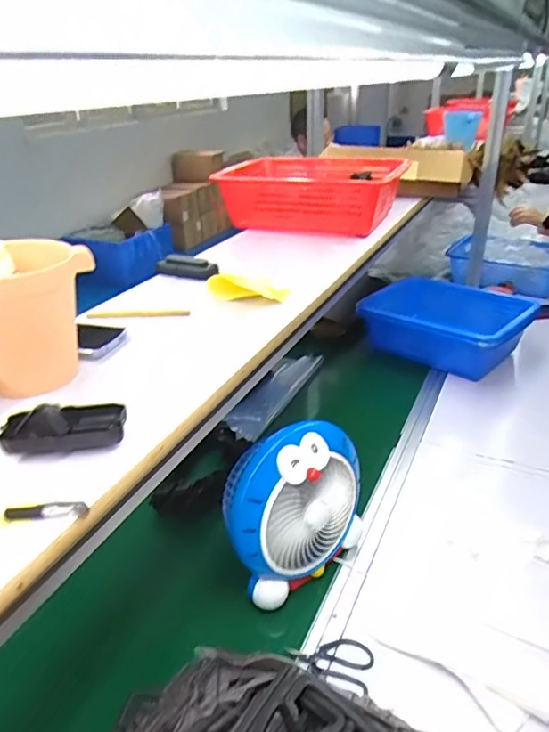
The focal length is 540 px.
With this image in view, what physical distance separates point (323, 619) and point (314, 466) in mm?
352

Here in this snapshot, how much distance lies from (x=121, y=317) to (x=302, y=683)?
20.15 inches

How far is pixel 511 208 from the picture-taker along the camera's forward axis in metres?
1.810

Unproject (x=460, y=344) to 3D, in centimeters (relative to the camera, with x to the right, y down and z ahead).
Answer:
(42.2, -5.0, 123.7)

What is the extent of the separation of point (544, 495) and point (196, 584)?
2.002 ft

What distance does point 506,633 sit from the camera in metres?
0.730

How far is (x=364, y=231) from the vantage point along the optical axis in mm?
1088

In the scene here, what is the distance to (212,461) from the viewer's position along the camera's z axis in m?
1.025

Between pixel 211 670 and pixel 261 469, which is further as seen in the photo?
pixel 261 469

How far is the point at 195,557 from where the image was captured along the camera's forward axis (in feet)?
2.958

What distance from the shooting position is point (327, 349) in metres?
1.524

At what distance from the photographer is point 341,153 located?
1.309m

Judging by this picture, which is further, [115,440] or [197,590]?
[197,590]

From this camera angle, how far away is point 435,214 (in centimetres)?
212.3

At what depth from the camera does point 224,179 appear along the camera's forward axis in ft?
3.651

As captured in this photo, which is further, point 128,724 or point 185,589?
point 185,589

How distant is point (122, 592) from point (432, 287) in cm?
104.2

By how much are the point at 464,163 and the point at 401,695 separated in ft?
3.678

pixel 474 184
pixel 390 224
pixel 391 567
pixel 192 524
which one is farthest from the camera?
pixel 474 184

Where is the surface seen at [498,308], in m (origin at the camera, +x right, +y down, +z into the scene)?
(0.551, -0.141, 1.339)

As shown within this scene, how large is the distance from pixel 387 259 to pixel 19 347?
5.705ft

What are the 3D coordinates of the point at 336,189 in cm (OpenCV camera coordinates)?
(12.0, -34.3, 105.5)

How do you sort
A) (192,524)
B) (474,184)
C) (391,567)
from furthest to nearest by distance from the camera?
1. (474,184)
2. (192,524)
3. (391,567)
